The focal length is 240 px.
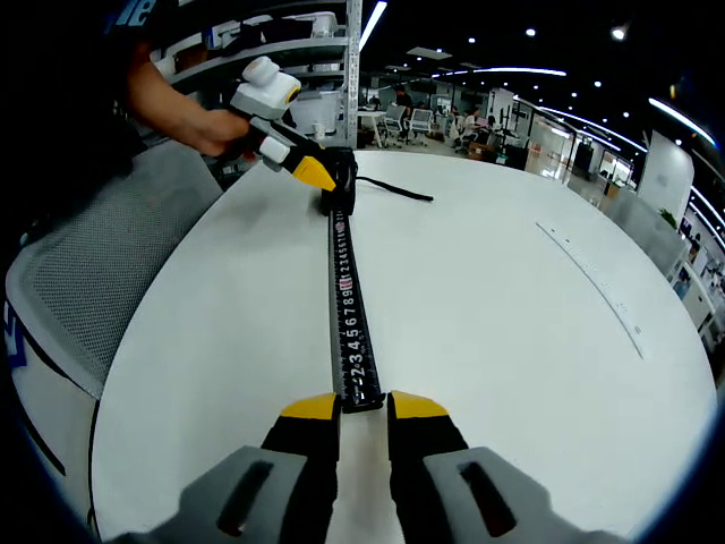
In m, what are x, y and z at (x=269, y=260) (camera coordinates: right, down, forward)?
(-0.102, -0.021, 0.237)

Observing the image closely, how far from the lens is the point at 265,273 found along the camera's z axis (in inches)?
8.71

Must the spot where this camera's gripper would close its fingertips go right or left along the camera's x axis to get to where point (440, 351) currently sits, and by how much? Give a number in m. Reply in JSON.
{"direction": "right", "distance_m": 0.050}

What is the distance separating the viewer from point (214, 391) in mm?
129

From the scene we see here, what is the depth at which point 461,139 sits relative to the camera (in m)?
4.18

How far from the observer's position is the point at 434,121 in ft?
15.30

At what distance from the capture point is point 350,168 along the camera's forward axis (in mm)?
276

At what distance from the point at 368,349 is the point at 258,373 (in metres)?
0.08

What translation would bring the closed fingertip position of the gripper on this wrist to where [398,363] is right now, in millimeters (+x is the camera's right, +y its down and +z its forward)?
(18, -4, 32)

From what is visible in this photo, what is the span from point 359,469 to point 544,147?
607.4cm

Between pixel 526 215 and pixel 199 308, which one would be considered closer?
pixel 199 308

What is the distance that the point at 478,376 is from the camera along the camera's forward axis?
5.83 inches

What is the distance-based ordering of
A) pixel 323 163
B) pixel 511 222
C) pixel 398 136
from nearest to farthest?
pixel 323 163, pixel 511 222, pixel 398 136

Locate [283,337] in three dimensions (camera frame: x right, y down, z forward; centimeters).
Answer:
(-6.2, 4.3, 16.9)

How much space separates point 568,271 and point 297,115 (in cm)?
132.3

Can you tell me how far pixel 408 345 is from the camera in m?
0.17

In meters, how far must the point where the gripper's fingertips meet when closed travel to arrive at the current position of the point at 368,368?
0.01

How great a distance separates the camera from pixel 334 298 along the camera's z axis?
18.7 cm

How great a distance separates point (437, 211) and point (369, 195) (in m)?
0.11

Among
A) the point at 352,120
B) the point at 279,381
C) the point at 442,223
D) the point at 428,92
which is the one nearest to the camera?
the point at 279,381

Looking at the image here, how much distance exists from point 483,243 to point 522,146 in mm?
5595

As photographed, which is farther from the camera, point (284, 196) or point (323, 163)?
point (284, 196)

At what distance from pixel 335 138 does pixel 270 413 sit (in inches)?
48.59

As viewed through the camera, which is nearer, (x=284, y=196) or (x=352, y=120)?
(x=284, y=196)

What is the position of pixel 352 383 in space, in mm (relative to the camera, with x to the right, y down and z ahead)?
(-8, 59, 128)

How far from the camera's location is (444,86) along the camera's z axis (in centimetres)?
425.2

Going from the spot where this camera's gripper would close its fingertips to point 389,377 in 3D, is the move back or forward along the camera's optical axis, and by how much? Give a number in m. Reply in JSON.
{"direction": "forward", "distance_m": 0.024}
